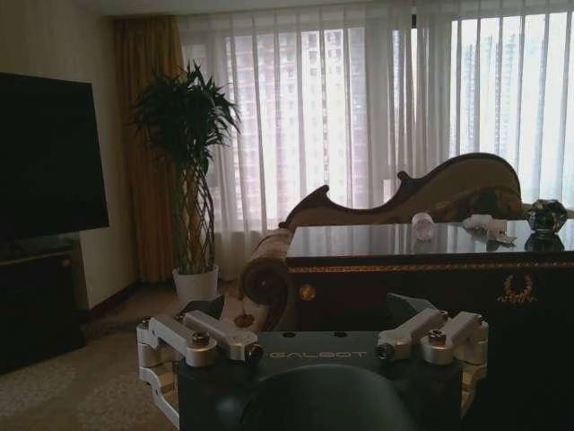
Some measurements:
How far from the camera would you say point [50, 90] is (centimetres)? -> Close to 205.0 centimetres.
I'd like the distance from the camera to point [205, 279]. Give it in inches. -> The depth is 95.9 inches.
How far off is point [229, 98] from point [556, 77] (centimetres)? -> It comes to 269.9 centimetres.
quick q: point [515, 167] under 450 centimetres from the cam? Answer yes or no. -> yes
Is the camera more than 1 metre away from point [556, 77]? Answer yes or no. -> yes
